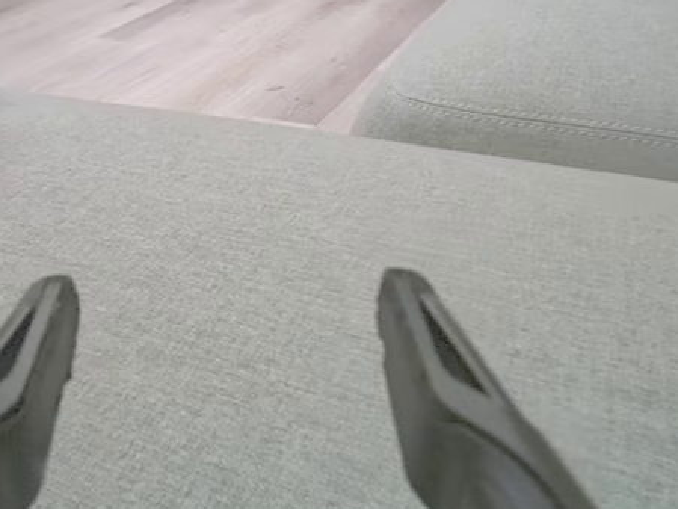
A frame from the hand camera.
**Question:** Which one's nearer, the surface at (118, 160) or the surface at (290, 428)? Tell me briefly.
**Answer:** the surface at (290, 428)

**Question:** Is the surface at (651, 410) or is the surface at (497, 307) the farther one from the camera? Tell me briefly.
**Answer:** The surface at (497, 307).

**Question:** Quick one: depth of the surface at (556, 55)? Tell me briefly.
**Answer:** Close to 59.0 centimeters.

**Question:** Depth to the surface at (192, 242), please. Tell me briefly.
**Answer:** Approximately 30.5 centimeters.

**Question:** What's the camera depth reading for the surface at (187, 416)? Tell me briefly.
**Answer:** The surface at (187, 416) sits about 22.3 centimeters away.

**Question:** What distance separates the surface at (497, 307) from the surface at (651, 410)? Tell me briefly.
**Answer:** Just about 5.9 centimeters.

